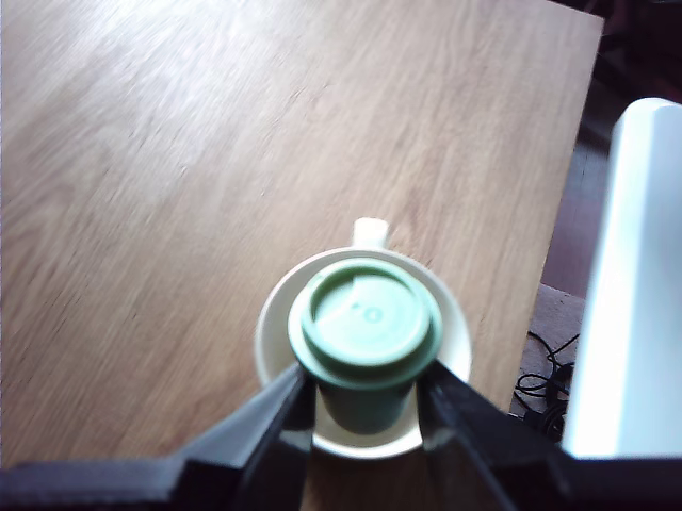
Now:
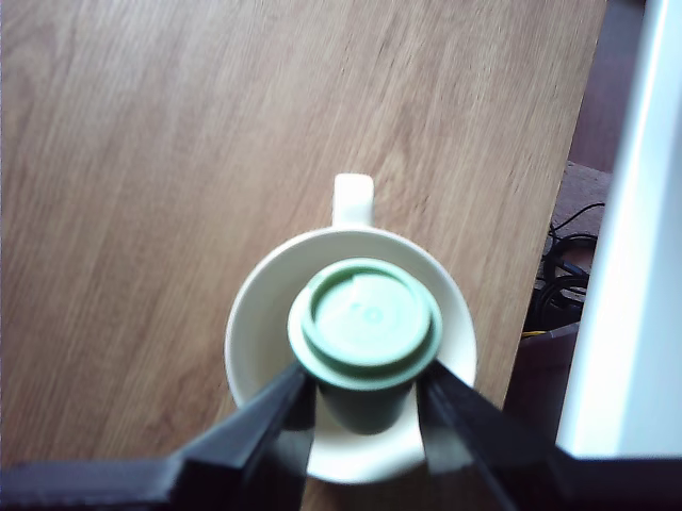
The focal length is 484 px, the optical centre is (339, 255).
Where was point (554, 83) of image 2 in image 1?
[538, 182]
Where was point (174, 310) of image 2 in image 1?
[200, 339]
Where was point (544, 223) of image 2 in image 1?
[532, 289]
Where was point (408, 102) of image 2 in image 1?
[416, 188]
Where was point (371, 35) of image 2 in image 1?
[387, 138]
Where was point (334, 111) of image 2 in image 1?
[354, 190]
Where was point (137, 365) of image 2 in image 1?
[161, 386]
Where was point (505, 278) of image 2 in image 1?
[501, 335]
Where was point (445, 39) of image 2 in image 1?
[447, 145]
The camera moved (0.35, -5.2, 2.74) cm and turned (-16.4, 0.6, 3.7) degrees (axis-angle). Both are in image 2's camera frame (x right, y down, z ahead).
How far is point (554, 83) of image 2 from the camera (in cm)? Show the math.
In image 1: (538, 182)
Lens distortion: small
With the camera's turn undone = (538, 182) rotated by (16.4, -0.6, -3.7) degrees = (540, 16)
Parallax in y = 16 - 83 = -67 px
Pixels from centre = 16 - 255 = -239 px
Depth = (focal length * move down - pixels from centre * move ahead) / parallax = (484 * (-5.2) - (-239) * 2.74) / (-67) = (-2516.8 - (-654.86)) / (-67) = -1861.94 / (-67) = 27.8 cm
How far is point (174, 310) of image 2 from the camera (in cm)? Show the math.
In image 1: (200, 339)
Lens distortion: small
With the camera's turn undone = (200, 339) rotated by (16.4, -0.6, -3.7) degrees = (197, 208)
Parallax in y = 208 - 310 = -102 px
Pixels from centre = 208 - 255 = -47 px
Depth = (focal length * move down - pixels from centre * move ahead) / parallax = (484 * (-5.2) - (-47) * 2.74) / (-102) = (-2516.8 - (-128.78)) / (-102) = -2388.02 / (-102) = 23.4 cm
